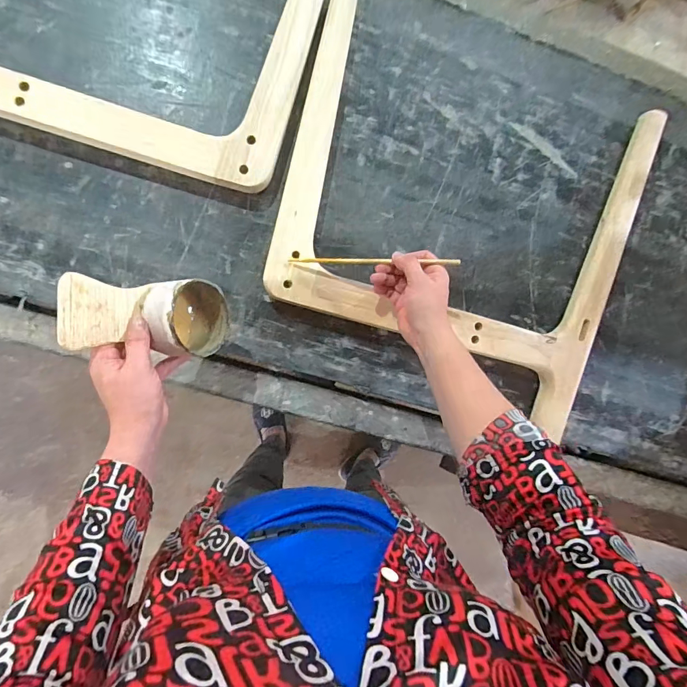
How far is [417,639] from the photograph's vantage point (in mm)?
211

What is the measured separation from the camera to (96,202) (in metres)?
0.521

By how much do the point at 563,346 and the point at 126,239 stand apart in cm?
61.5

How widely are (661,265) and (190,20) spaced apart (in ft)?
2.540

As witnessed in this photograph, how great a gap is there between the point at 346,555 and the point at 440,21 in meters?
0.698

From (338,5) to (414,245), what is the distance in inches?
12.98

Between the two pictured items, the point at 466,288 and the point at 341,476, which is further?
the point at 341,476

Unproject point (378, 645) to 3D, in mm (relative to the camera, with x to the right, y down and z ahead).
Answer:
(17, 153, 209)

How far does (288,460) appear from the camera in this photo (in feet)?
4.158

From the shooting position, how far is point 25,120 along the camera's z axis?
0.491 m

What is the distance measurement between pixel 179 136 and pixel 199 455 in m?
0.954

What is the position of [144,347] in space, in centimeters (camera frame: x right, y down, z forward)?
(-19.9, 0.4, 40.5)

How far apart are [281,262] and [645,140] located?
1.860 feet

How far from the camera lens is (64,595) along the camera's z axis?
0.976 feet

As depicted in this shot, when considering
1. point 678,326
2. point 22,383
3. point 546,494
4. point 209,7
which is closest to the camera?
point 546,494

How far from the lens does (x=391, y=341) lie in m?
0.583

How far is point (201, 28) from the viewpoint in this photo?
541 mm

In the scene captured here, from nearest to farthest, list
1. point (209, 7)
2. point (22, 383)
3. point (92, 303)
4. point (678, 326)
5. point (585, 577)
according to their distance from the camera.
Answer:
point (585, 577), point (92, 303), point (209, 7), point (678, 326), point (22, 383)

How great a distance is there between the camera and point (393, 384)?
0.579 metres

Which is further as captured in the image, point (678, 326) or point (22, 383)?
point (22, 383)

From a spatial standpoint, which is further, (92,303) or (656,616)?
(92,303)

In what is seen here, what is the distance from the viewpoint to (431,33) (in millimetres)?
588

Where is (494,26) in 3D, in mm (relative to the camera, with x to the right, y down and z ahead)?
(218, -462, 599)
